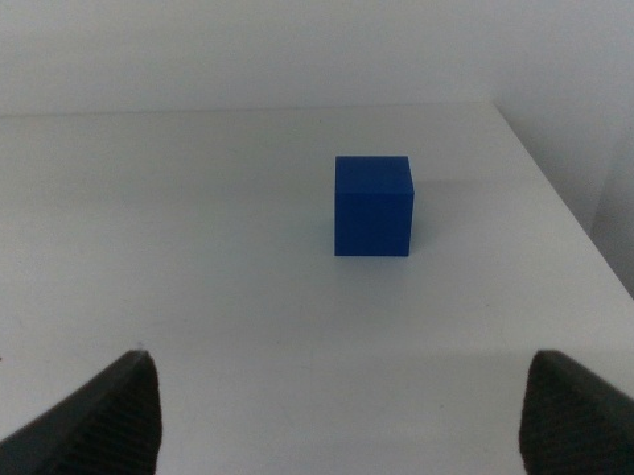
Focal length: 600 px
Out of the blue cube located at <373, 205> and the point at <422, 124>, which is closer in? the blue cube located at <373, 205>
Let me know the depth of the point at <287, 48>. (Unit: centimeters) 57.4 cm
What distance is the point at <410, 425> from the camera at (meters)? 0.281 m
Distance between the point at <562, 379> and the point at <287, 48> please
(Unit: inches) 20.4 in
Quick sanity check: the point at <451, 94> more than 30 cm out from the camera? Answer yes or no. yes
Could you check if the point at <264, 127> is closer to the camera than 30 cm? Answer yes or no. no
